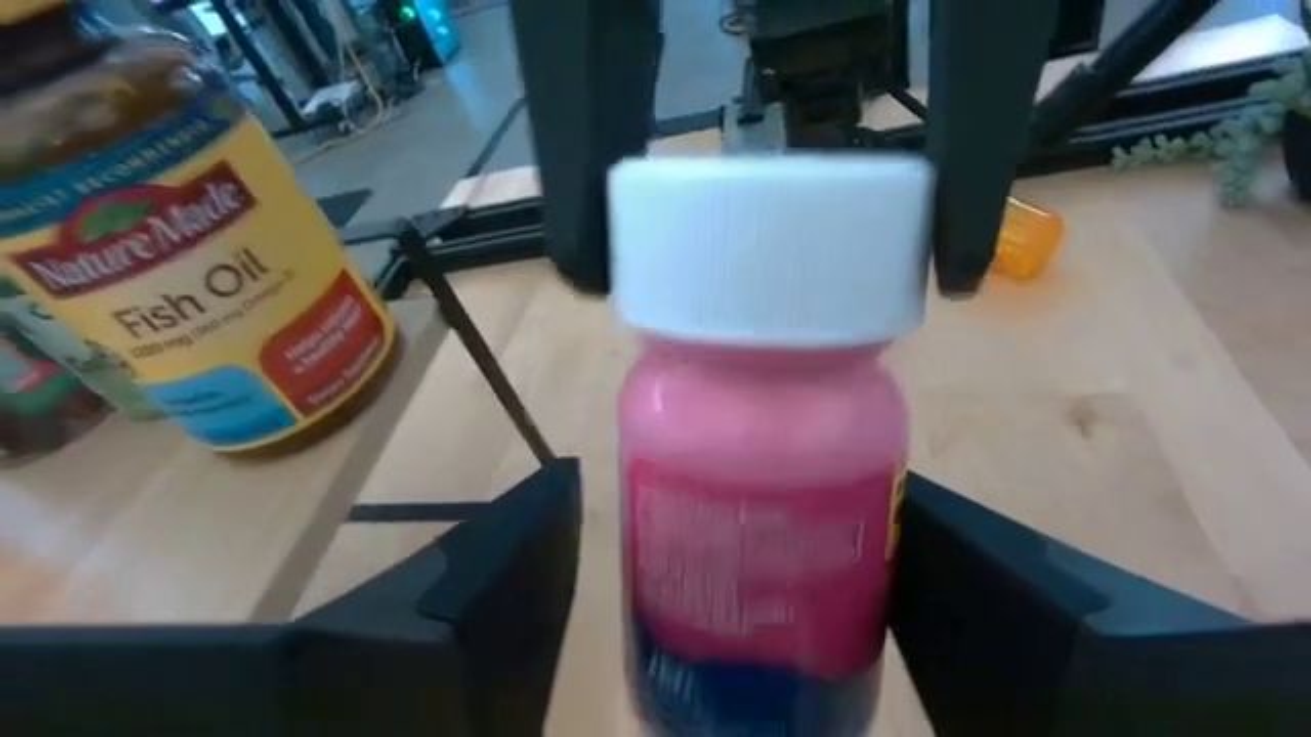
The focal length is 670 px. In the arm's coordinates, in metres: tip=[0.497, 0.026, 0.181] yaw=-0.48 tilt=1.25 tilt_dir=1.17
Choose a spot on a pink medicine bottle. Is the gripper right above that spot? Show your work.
Pink medicine bottle: pixel (771, 244)
Spot straight below the gripper: (722, 490)
Error right in the picture ≈ 0.015 m
Error up in the picture ≈ -0.011 m (as if seen from straight overhead; perspective puts the point's pixel above the landing spot)
Picture right, in the arm's axes = (cos(yaw), sin(yaw)) = (cos(-0.48), sin(-0.48)) = (0.887, -0.462)
Picture up, in the arm's axes = (-sin(yaw), cos(yaw)) = (0.462, 0.887)
Move = error right × picture right + error up × picture up = 0.015 × (0.887, -0.462) + (-0.011) × (0.462, 0.887) = (0.008, -0.017) m
New position = tip + move = (0.497, 0.026) + (0.008, -0.017) = (0.505, 0.009) m
Distance to move = √(0.008² + (-0.017)²) = 0.019 m
Lined up (within 0.02 m)? 0.019 < 0.02, so yes
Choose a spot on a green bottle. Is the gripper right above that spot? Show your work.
Green bottle: pixel (62, 349)
Spot straight below the gripper: (722, 490)
Error right in the picture ≈ -0.215 m
Error up in the picture ≈ 0.103 m
Picture right, in the arm's axes = (cos(yaw), sin(yaw)) = (cos(-0.48), sin(-0.48)) = (0.887, -0.462)
Picture up, in the arm's axes = (-sin(yaw), cos(yaw)) = (0.462, 0.887)
Move = error right × picture right + error up × picture up = -0.215 × (0.887, -0.462) + 0.103 × (0.462, 0.887) = (-0.143, 0.191) m
New position = tip + move = (0.497, 0.026) + (-0.143, 0.191) = (0.354, 0.217) m
Distance to move = √((-0.143)² + 0.191²) = 0.239 m
Lined up (within 0.02 m)? 0.239 ≥ 0.02, so no
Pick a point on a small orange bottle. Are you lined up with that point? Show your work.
Small orange bottle: pixel (1031, 236)
Spot straight below the gripper: (722, 490)
Error right in the picture ≈ 0.172 m
Error up in the picture ≈ 0.268 m
Picture right, in the arm's axes = (cos(yaw), sin(yaw)) = (cos(-0.48), sin(-0.48)) = (0.887, -0.462)
Picture up, in the arm's axes = (-sin(yaw), cos(yaw)) = (0.462, 0.887)
Move = error right × picture right + error up × picture up = 0.172 × (0.887, -0.462) + 0.268 × (0.462, 0.887) = (0.276, 0.158) m
New position = tip + move = (0.497, 0.026) + (0.276, 0.158) = (0.773, 0.184) m
Distance to move = √(0.276² + 0.158²) = 0.318 m
Lined up (within 0.02 m)? 0.318 ≥ 0.02, so no
